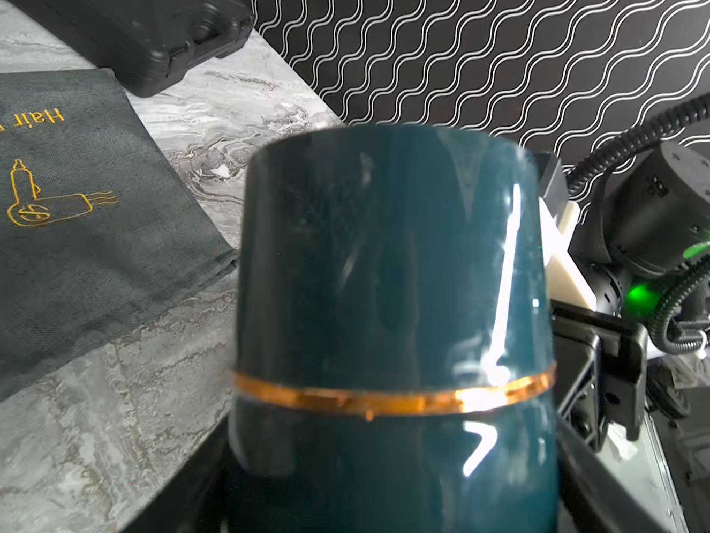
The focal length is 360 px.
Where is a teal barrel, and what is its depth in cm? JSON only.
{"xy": [392, 414], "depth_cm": 5.6}
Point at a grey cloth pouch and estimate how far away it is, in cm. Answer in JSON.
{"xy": [53, 235], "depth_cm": 28.3}
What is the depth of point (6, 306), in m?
0.244
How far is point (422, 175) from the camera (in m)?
0.061
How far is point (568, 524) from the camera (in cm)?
7.2
